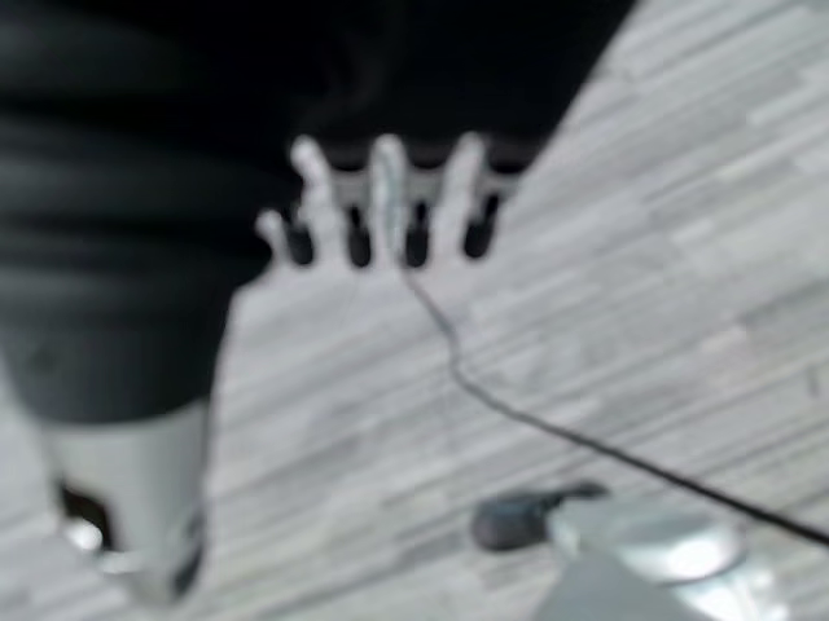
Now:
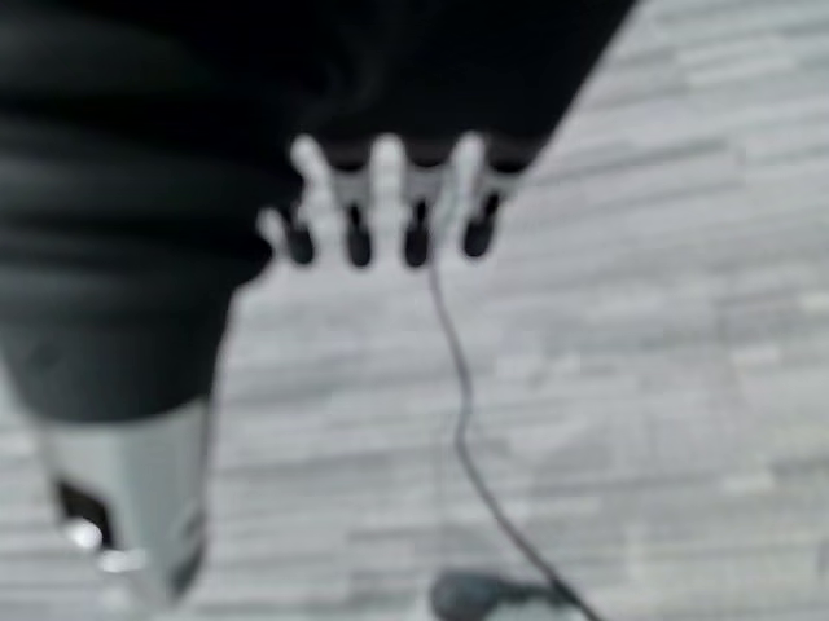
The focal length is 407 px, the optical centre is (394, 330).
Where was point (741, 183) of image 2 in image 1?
[633, 93]
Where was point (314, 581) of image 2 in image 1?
[363, 556]
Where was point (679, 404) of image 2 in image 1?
[640, 292]
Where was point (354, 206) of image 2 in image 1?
on the gripper
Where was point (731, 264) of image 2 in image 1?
[646, 162]
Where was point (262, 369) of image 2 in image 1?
[260, 382]
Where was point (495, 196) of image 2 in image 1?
on the gripper
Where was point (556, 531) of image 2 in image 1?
[569, 436]
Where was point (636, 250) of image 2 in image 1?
[562, 175]
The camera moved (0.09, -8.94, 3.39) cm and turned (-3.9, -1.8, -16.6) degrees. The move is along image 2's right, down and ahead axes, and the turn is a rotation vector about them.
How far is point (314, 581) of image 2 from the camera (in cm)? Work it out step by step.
Same point in image 1: (363, 556)
Lens distortion: small
Corrected for the turn = (363, 556) rotated by (3.9, 1.8, 16.6) degrees = (319, 505)
Shift in y = 505 − 581 = -76 px
Pixels from centre = 505 − 330 = 175 px
Depth = (focal length × move down − pixels from centre × move ahead) / shift = (407 × (-8.94) − 175 × 3.39) / (-76) = (-3638.58 − 593.25) / (-76) = -4231.83 / (-76) = 55.7 cm
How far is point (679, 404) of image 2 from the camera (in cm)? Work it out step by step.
Same point in image 1: (640, 292)
Lens distortion: small
Corrected for the turn = (640, 292) rotated by (3.9, 1.8, 16.6) degrees = (663, 339)
Shift in y = 339 − 404 = -65 px
Pixels from centre = 339 − 330 = 9 px
Depth = (focal length × move down − pixels from centre × move ahead) / shift = (407 × (-8.94) − 9 × 3.39) / (-65) = (-3638.58 − 30.51) / (-65) = -3669.09 / (-65) = 56.4 cm
